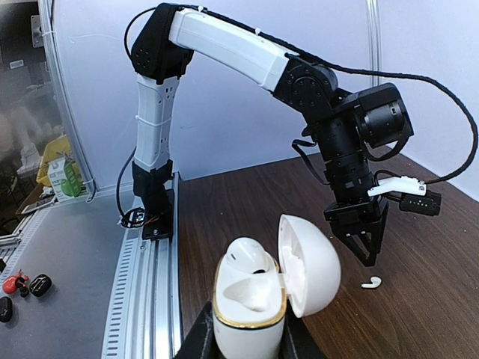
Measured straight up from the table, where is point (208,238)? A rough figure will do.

Measured up from the table, point (208,238) is at 0 in.

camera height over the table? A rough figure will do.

The camera is 13 in above the table.

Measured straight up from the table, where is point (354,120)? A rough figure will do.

Point (354,120) is 10 in above the table.

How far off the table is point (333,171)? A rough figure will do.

Measured up from the table, point (333,171) is at 7 in.

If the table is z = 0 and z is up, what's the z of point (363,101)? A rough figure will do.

Relative to the table, the height of point (363,101) is 11 in.

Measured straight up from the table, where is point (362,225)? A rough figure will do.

Relative to the table, the height of point (362,225) is 5 in.

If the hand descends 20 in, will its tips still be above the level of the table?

no

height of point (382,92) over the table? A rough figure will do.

Relative to the table, the height of point (382,92) is 11 in.

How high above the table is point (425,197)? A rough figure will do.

Measured up from the table, point (425,197) is at 7 in.

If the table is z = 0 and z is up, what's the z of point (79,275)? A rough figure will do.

Point (79,275) is 0 in above the table.

